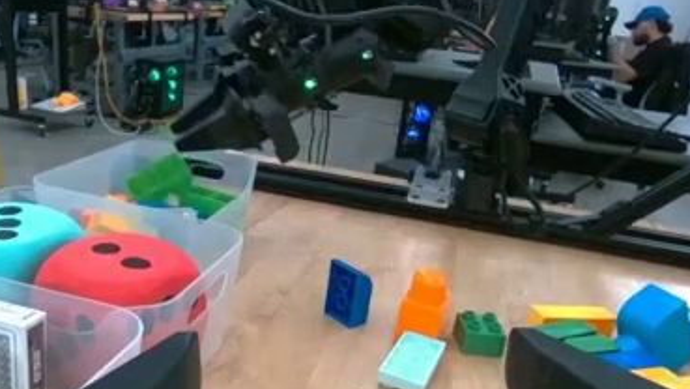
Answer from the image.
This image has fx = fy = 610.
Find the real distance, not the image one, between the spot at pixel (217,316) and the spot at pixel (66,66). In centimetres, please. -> Around 359.7 cm, point to point.
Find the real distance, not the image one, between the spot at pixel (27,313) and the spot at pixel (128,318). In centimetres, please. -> Around 5.6 cm, point to point.
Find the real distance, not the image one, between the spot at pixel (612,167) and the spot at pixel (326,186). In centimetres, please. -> Around 48.0 cm, point to point.
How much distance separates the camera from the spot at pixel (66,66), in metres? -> Roughly 3.543 m from the viewpoint.
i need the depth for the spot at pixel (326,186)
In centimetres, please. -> That's 80.2 cm.
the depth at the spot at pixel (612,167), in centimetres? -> Looks like 98.8 cm.
